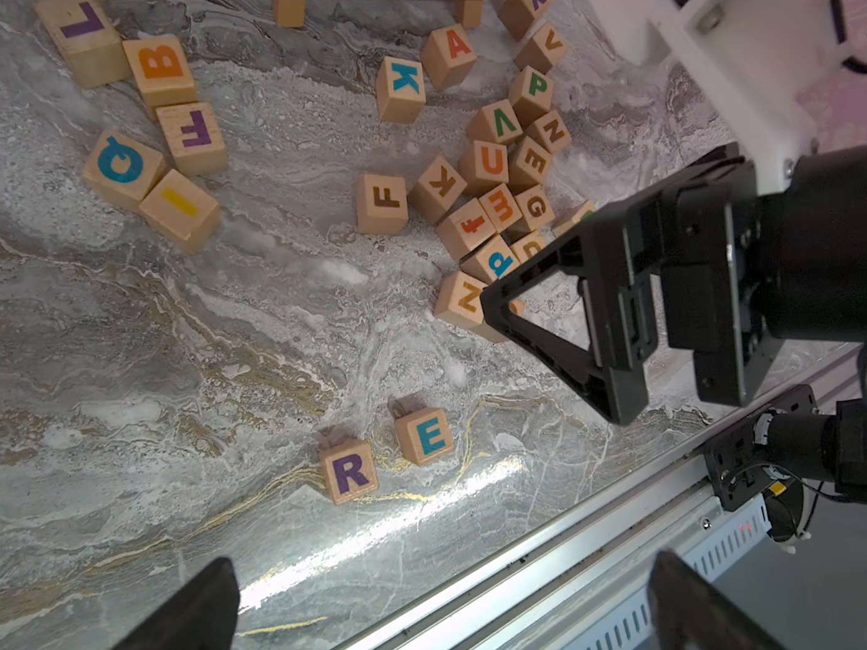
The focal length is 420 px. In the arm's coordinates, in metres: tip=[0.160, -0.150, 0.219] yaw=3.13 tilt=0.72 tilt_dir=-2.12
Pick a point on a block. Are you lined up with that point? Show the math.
Block: pixel (86, 40)
Spot straight below the gripper: (325, 461)
Error right in the picture ≈ -0.137 m
Error up in the picture ≈ 0.222 m
Picture right, in the arm's axes = (cos(yaw), sin(yaw)) = (cos(3.13), sin(3.13)) = (-1.000, 0.012)
Picture up, in the arm's axes = (-sin(yaw), cos(yaw)) = (-0.012, -1.000)
Move = error right * picture right + error up * picture up = -0.137 * (-1.000, 0.012) + 0.222 * (-0.012, -1.000) = (0.134, -0.224) m
Goal = tip + move = (0.160, -0.150) + (0.134, -0.224) = (0.294, -0.374) m
Distance to move = sqrt(0.134^2 + (-0.224)^2) = 0.261 m
Lined up (within 0.02 m)? 0.261 >= 0.02, so no
